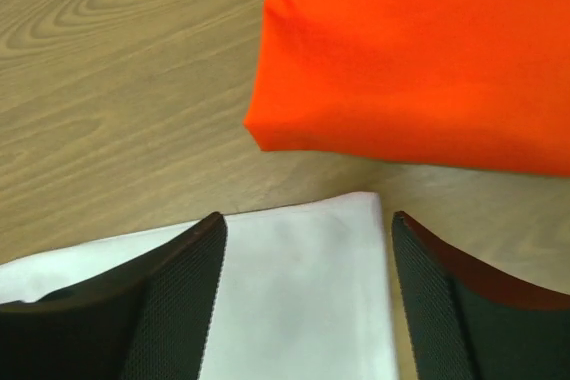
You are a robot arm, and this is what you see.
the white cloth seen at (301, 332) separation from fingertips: 0.118 meters
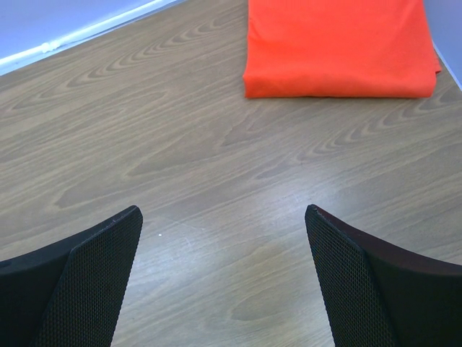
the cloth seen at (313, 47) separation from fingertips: 0.297 meters
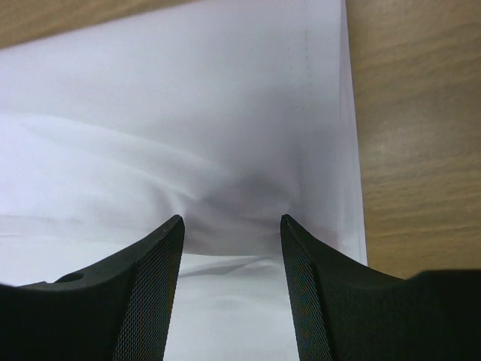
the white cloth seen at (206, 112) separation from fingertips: 0.055 meters
